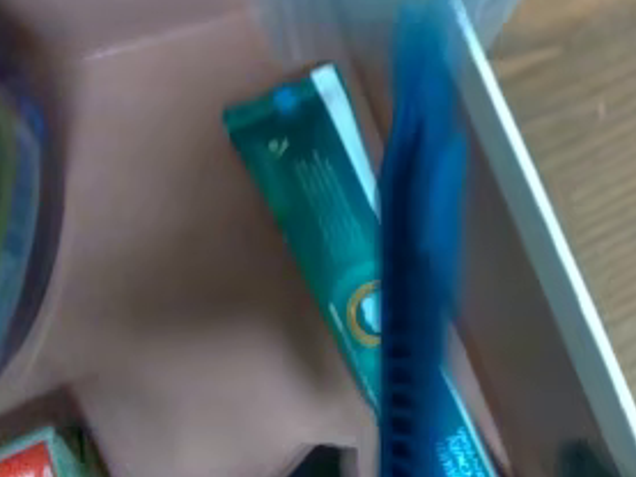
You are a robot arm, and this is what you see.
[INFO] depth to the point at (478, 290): 14.6 centimeters
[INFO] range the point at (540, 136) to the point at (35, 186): 13.0 centimeters
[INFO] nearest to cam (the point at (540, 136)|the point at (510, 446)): the point at (510, 446)
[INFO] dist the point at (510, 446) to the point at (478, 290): 4.9 centimeters
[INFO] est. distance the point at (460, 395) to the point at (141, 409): 7.7 centimeters
